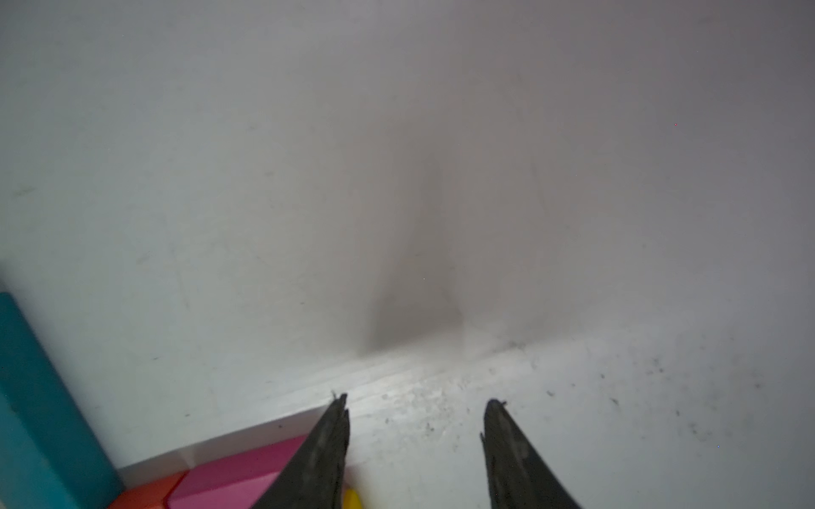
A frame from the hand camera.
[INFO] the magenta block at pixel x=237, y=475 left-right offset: left: 6.4 centimeters
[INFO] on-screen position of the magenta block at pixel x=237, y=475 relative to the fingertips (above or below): below
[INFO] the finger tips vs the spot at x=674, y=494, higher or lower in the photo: higher
